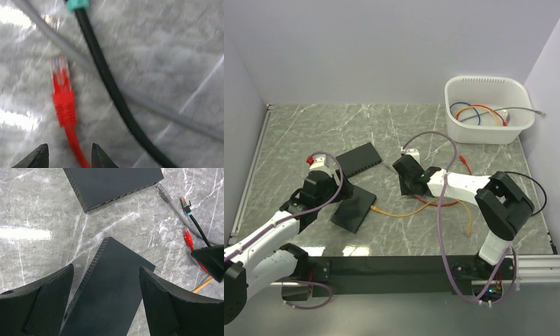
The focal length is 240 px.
What's the along-axis gap between the gripper tips and the red plug at pixel (x=62, y=95)? No need to be exact. Say it as you would aloud. Answer: twenty-five millimetres
left/right distance from the fingertips to the red plug at pixel (x=62, y=95)
No need to be exact. Say it as you would aloud. Answer: left four millimetres
